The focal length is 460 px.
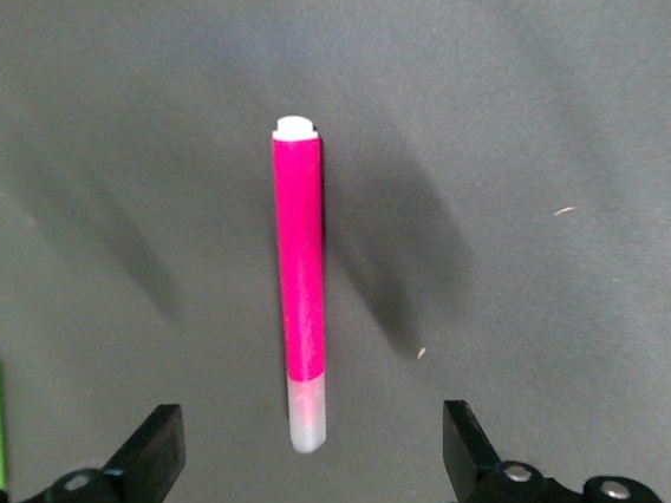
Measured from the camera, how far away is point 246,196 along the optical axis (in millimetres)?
168

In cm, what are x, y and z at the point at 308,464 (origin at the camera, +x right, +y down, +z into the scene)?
(-1.2, 9.7, 20.7)

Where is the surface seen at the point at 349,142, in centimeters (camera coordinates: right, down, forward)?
(0.5, -3.6, 15.3)

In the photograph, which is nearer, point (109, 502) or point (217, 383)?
point (109, 502)

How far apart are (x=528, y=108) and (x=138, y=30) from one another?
0.13 metres

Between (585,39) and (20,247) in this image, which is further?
(20,247)

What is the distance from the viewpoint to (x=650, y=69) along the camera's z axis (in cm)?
12.8

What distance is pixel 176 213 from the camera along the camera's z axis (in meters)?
0.18

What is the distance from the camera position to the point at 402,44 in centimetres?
14.0

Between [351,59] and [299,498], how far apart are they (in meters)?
0.19

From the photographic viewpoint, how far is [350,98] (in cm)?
14.9

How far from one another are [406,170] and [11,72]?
15.0 centimetres

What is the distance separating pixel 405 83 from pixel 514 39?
0.109 feet

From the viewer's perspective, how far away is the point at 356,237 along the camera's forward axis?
0.16 m

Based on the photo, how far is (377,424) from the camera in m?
0.19

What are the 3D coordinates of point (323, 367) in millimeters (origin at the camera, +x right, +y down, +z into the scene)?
(-5, 45, 176)

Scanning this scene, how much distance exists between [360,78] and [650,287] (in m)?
0.12

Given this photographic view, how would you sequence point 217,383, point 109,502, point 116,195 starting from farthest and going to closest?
point 217,383 → point 116,195 → point 109,502

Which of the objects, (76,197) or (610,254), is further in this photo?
(76,197)

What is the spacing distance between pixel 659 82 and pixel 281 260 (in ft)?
0.41

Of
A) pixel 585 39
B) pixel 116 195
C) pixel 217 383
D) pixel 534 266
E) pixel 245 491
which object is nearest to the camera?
pixel 585 39

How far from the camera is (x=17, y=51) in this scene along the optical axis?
0.17m

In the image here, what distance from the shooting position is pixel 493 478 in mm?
104
